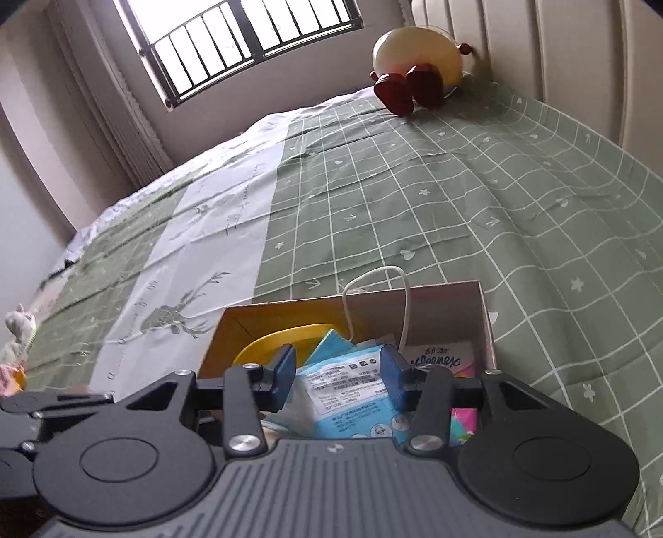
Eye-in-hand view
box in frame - Yes.
